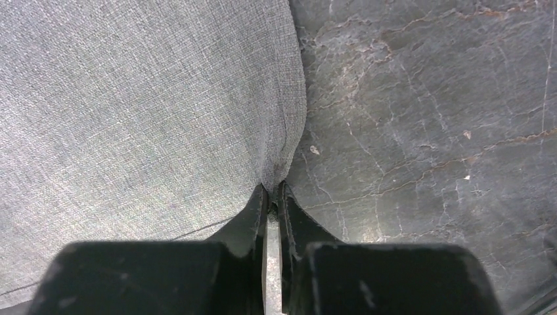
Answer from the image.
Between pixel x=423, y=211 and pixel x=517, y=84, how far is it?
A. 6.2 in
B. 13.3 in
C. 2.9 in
C
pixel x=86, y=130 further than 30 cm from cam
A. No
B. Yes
A
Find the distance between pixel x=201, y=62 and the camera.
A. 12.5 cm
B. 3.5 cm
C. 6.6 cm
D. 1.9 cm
A
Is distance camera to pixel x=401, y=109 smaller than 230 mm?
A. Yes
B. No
A
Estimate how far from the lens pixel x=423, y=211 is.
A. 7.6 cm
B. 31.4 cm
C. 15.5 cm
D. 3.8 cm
C
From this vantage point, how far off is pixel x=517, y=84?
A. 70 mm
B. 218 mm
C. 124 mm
C
